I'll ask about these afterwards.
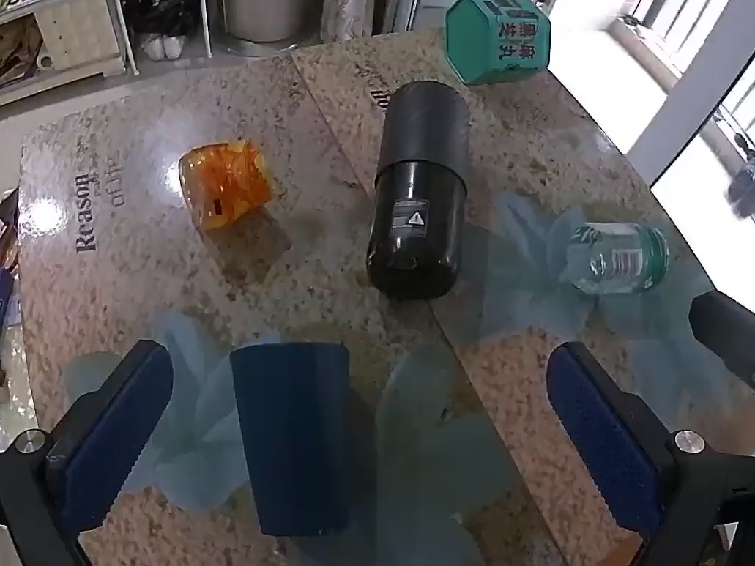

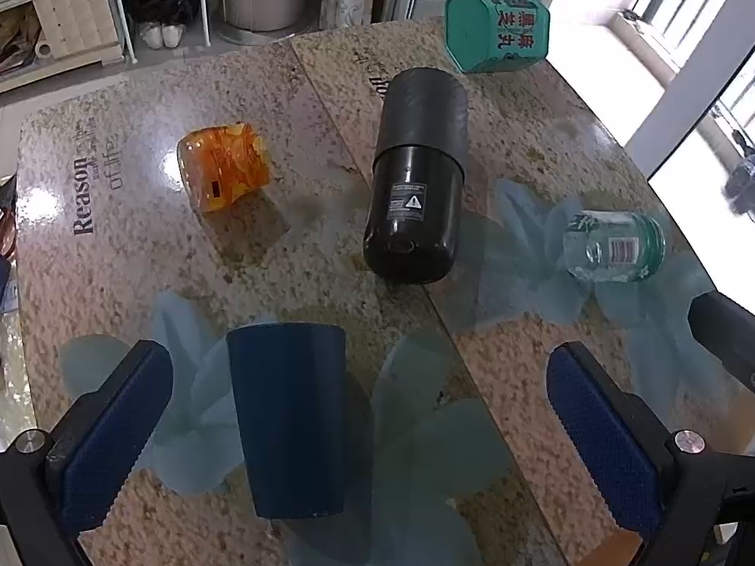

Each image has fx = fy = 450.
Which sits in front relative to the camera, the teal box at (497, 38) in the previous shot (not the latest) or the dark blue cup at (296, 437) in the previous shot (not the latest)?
The dark blue cup.
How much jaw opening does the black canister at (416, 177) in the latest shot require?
Approx. 7.1cm.
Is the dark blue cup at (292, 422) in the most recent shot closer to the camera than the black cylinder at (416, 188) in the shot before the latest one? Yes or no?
Yes.
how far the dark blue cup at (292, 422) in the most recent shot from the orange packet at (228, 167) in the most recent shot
Approx. 18.6cm.
